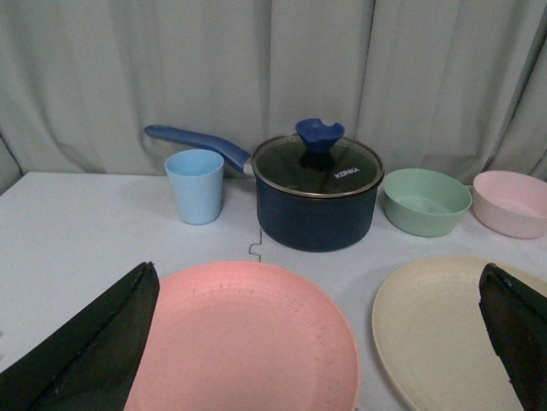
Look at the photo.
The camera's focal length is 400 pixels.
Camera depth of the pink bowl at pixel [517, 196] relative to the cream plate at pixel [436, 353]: farther.
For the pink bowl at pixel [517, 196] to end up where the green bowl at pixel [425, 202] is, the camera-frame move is 0.144m left, 0.009m down and 0.002m back.
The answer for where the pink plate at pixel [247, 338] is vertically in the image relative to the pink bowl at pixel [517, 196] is down.
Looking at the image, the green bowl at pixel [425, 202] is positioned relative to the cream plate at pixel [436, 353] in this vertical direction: up.
